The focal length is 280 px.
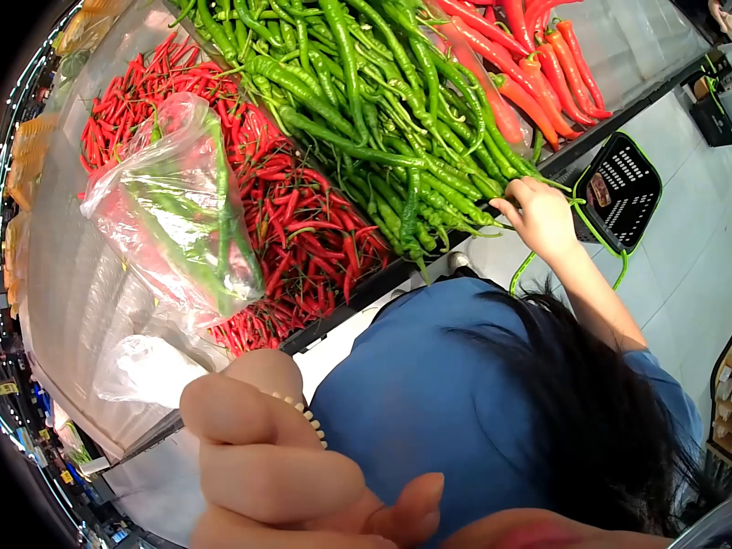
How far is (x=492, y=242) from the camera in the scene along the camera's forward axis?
1.225 m

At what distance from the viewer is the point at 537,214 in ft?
0.931

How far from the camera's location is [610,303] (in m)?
0.252

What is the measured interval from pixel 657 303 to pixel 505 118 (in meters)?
1.556

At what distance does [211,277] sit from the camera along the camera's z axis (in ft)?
1.082

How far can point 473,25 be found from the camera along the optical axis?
0.281 metres

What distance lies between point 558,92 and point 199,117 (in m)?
0.564

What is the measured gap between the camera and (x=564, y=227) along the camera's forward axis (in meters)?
0.276

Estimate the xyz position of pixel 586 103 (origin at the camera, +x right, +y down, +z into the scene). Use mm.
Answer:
(397, -322, 326)

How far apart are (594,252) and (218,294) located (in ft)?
4.615

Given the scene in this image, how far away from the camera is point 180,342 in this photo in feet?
1.781

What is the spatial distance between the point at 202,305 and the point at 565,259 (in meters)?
0.500

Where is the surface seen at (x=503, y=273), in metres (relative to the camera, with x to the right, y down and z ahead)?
(0.647, -0.004, 1.217)

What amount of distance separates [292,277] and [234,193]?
0.497 feet

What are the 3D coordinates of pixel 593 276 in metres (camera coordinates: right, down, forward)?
(0.279, 0.005, 0.265)

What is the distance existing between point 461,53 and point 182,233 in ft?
1.548

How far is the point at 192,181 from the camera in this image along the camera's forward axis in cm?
27.6

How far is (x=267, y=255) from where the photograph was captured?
0.413m
